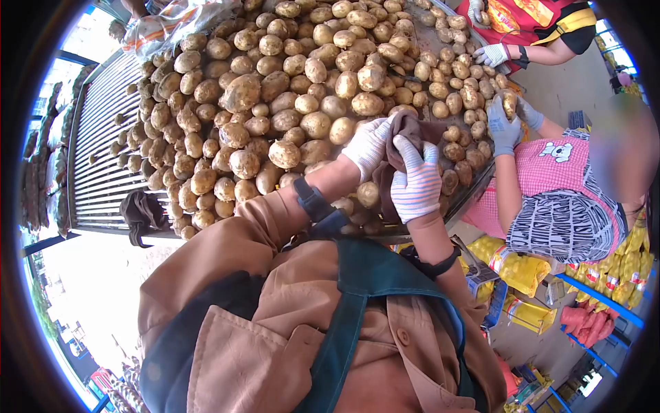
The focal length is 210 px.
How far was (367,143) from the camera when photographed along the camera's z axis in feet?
1.013

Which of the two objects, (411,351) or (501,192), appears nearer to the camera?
(411,351)

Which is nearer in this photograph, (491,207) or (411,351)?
(411,351)

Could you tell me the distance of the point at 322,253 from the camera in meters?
0.246

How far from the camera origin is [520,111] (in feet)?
1.466

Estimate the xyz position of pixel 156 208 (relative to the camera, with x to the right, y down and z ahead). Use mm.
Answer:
(-610, 5, 492)

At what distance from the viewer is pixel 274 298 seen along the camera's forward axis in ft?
0.492

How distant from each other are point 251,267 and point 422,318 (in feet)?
0.605

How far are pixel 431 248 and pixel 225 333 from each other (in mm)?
317

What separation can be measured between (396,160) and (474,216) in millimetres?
492

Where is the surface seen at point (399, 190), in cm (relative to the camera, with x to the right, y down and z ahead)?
(8.7, -2.5, 31.6)

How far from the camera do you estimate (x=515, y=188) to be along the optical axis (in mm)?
387

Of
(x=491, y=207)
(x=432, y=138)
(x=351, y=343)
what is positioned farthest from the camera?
(x=491, y=207)

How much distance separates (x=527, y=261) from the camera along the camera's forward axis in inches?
40.66

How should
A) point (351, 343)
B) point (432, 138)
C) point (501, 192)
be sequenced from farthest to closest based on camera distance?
point (501, 192) > point (432, 138) > point (351, 343)

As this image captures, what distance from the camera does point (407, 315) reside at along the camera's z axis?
0.566 ft

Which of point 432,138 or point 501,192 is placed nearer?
point 432,138

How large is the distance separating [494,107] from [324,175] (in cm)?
45.3

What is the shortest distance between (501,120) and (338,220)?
45.1 centimetres

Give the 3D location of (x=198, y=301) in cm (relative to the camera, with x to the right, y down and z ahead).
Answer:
(-11.6, 7.6, 12.8)

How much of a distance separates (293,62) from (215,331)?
1.775 feet

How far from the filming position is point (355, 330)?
5.75 inches

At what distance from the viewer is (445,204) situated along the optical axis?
1.772ft
